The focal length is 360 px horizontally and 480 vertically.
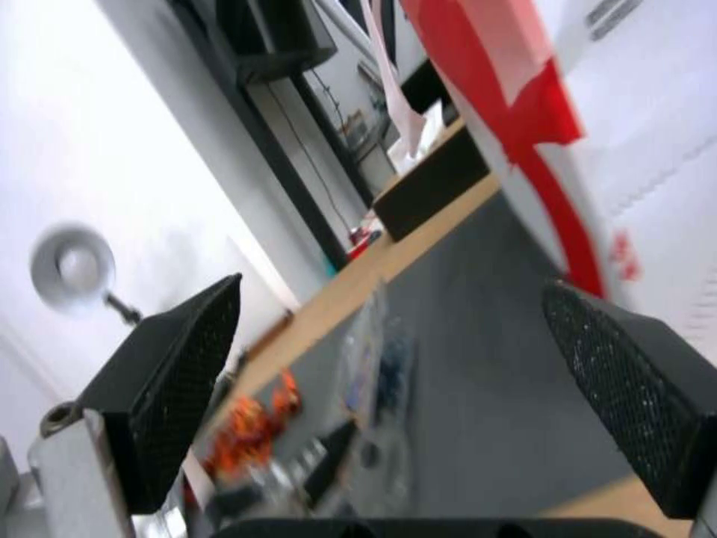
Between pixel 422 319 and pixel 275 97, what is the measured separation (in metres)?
0.931

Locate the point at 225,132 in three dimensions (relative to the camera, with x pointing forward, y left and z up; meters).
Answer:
(0.992, 0.367, 0.287)

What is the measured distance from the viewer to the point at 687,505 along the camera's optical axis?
2.79 inches

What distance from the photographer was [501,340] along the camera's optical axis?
1.081 ft

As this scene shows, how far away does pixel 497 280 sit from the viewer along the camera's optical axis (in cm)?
39.5

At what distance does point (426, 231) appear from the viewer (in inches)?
25.99

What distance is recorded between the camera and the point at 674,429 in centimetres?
7.0

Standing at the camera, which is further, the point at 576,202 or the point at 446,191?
the point at 446,191

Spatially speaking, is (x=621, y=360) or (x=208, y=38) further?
(x=208, y=38)

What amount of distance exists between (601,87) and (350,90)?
104.90 inches

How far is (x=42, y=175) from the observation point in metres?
0.918

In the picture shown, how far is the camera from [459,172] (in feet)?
2.102

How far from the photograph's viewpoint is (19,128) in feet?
2.894

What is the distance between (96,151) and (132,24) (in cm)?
24.6

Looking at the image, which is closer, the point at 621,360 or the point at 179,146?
the point at 621,360

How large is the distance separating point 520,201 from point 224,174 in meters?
0.807

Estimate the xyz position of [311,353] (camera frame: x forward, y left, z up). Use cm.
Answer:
(66.3, 8.7, -11.2)
